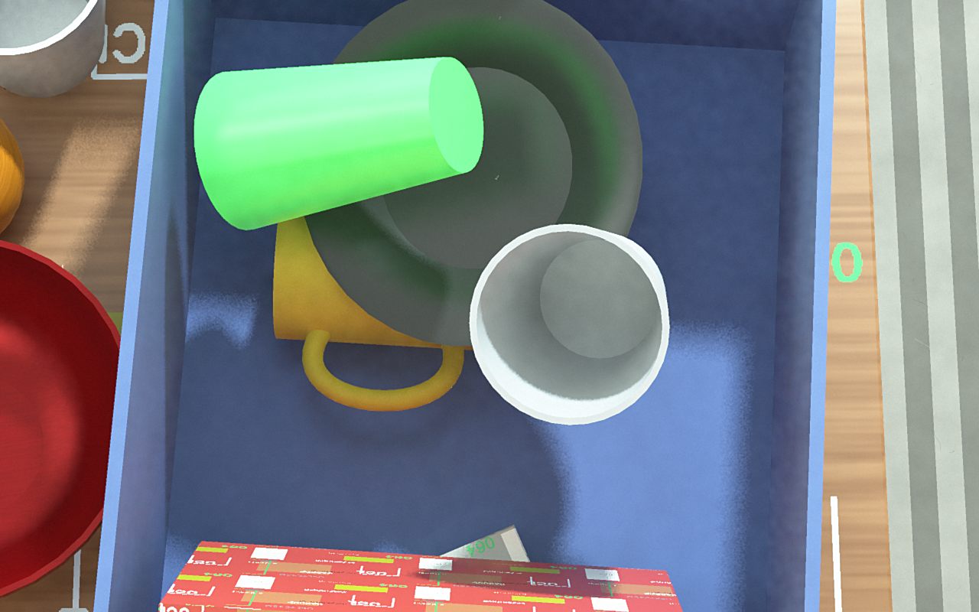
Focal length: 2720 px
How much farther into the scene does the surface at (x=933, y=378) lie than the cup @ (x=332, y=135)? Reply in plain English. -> That's about 3.2 feet.
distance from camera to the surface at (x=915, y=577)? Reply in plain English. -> Maybe 7.0 feet.
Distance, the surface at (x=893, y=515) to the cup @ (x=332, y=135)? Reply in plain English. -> Straight line: 3.5 feet.
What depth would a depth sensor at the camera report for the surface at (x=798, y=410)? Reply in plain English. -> Estimated at 3.9 feet.
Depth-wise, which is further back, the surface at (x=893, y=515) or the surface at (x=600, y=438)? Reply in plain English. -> That's the surface at (x=893, y=515).
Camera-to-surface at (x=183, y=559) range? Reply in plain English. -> Roughly 4.3 feet from the viewpoint.
